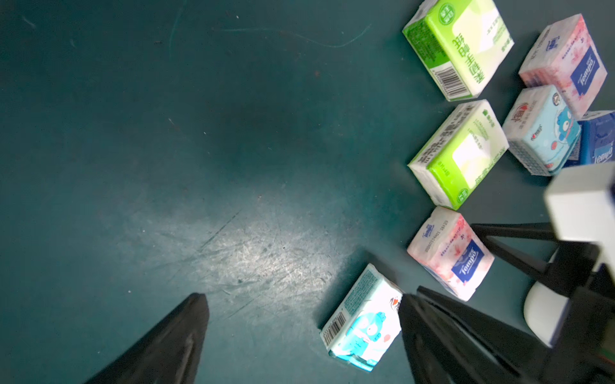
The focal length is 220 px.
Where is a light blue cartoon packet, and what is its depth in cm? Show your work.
Position in the image: (359, 332)
Endpoints: (340, 359), (393, 284)
Size in the image = sqrt((393 - 340)^2 + (359 - 284)^2) = 92 px
True size: about 7.1 cm
Distance = focal length * true size / size in the image = 220 * 7.1 / 92 = 17.0 cm
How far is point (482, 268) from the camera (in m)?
0.198
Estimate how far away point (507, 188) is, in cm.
23.2
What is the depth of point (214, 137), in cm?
14.2
